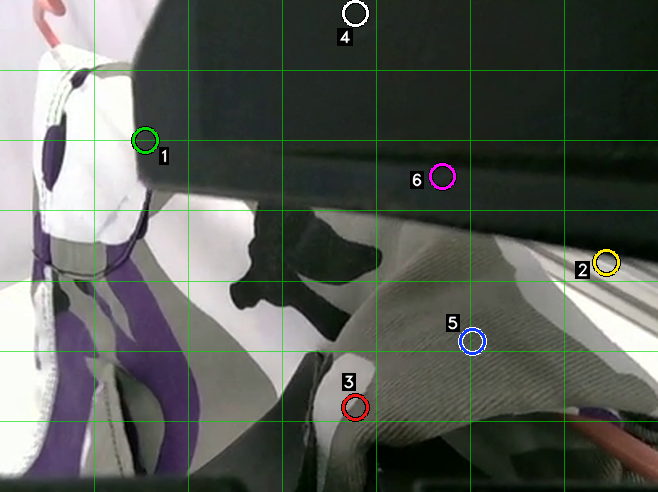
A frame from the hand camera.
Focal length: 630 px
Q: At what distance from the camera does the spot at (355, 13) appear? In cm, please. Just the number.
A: 5.3
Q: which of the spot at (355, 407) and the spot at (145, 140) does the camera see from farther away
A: spot at (355, 407)
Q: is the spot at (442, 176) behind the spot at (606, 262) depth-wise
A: no
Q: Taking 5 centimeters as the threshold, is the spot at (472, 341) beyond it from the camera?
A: yes
